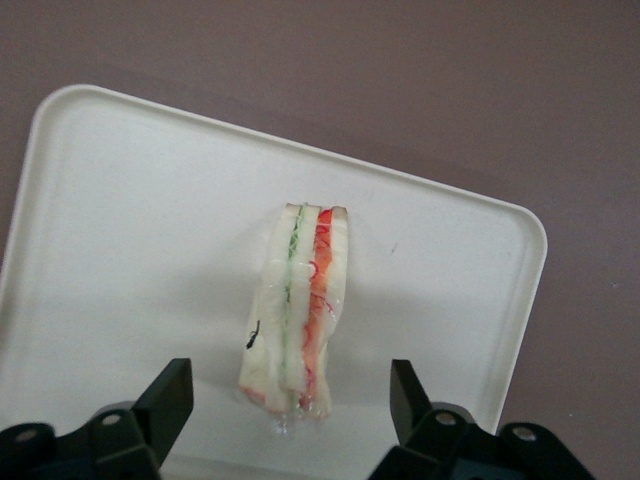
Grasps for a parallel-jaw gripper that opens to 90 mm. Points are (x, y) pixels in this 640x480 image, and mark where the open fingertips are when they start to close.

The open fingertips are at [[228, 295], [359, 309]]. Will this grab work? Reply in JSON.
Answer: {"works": true}

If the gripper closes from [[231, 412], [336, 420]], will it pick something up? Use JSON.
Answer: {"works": false, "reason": "slips"}

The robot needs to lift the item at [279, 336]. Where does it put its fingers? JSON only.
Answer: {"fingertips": [[236, 299], [351, 312]]}

